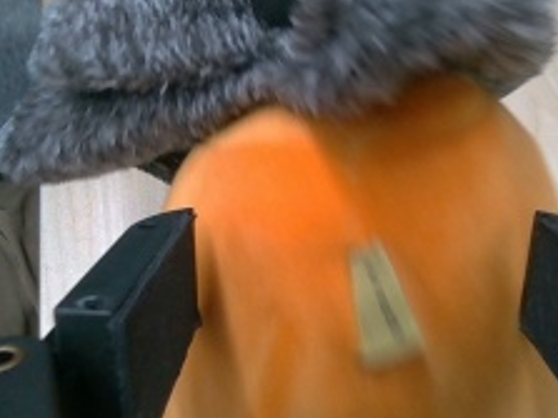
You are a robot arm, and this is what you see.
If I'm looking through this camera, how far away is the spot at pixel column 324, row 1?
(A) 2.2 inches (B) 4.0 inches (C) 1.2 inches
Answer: (B) 4.0 inches
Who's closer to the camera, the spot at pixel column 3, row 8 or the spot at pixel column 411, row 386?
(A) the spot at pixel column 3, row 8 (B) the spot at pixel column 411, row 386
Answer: (B) the spot at pixel column 411, row 386
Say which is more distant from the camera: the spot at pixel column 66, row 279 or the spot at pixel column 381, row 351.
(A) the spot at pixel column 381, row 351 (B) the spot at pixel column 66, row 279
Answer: (B) the spot at pixel column 66, row 279
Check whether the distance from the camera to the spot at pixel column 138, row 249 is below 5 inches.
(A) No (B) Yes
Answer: (B) Yes
